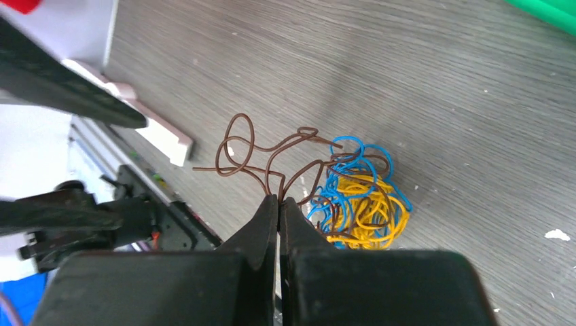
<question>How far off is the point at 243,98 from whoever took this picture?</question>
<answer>The point at 243,98 sits about 31.3 cm away.</answer>
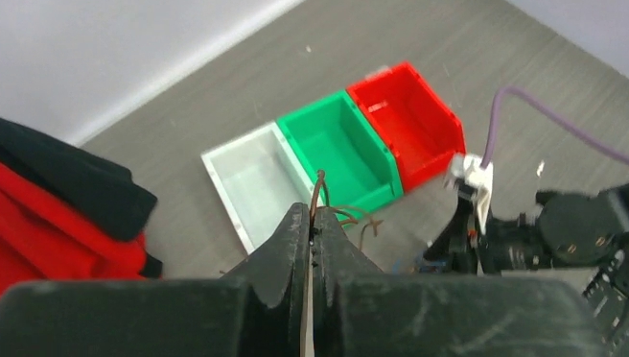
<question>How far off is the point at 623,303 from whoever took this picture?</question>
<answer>The point at 623,303 sits about 58.2 cm away.</answer>
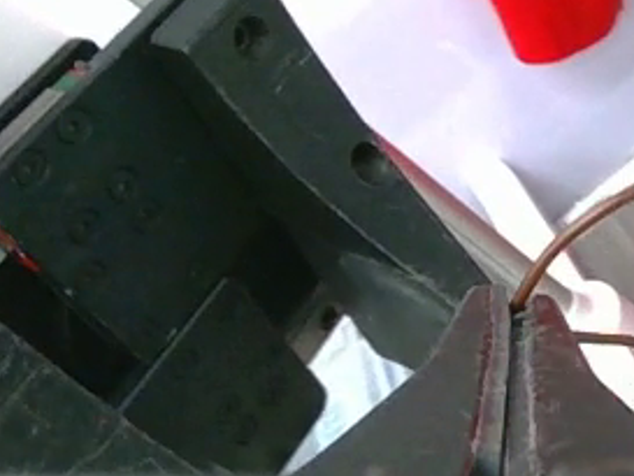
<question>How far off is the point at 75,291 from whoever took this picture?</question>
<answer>The point at 75,291 sits about 17.8 cm away.</answer>
